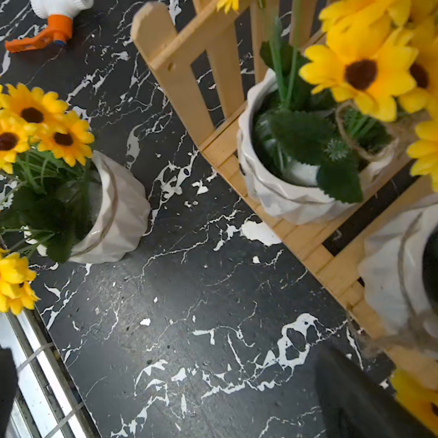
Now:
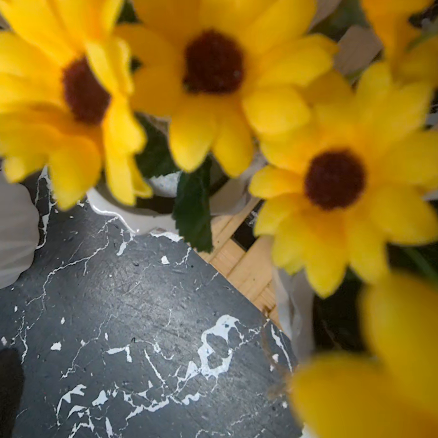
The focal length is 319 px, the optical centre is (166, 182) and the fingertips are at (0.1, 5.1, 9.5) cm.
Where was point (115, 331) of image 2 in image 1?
[202, 315]
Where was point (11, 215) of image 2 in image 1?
[138, 200]
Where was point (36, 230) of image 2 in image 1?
[146, 220]
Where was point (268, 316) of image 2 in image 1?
[350, 312]
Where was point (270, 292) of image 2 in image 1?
[352, 291]
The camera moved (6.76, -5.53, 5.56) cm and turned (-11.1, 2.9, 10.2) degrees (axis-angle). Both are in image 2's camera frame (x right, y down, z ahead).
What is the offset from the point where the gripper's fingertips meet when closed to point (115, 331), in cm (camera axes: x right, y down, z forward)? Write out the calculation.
Same point in image 1: (202, 315)
Lens distortion: small
Without the rotation = (202, 315) rotated by (11.1, -2.9, -10.2) degrees = (200, 240)
Shift in y = 240 - 331 = -91 px
Pixels from centre = 240 - 182 = 58 px
Depth = (focal length * move down - pixels from centre * move ahead) / shift = (319 * (-5.53) - 58 * 5.56) / (-91) = (-1764.07 - 322.48) / (-91) = -2086.55 / (-91) = 22.9 cm
Right of the camera ~ -3.7 cm
Down from the camera ~ 10.0 cm
From the fingertips = (right, down, depth) - fingertips = (-3.7, 10.0, 22.9) - (0.1, 5.1, 9.5) = (-3.8, 4.9, 13.4) cm
Would closing now pinch that exact spot? no
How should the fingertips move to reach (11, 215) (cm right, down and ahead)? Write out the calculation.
Same point in image 1: (138, 200)
Lens distortion: small
Without the rotation = (138, 200) rotated by (11.1, -2.9, -10.2) degrees = (120, 144)
Shift in x = 120 - 11 = 109 px
Pixels from centre = 120 - 166 = -46 px
Depth = (focal length * move right - pixels from centre * move ahead) / shift = (319 * 6.76 - (-46) * 5.56) / 109 = (2156.44 - (-255.76)) / 109 = 2412.2 / 109 = 22.1 cm
Right of the camera = (x - centre x) * depth / focal length = (11 - 166) * 22.1 / 319 = -10.7 cm
Down from the camera = (y - centre y) * depth / focal length = (215 - 182) * 22.1 / 319 = 2.3 cm
From the fingertips = (right, down, depth) - fingertips = (-10.7, 2.3, 22.1) - (0.1, 5.1, 9.5) = (-10.8, -2.8, 12.6) cm
Would closing now pinch that exact spot? no
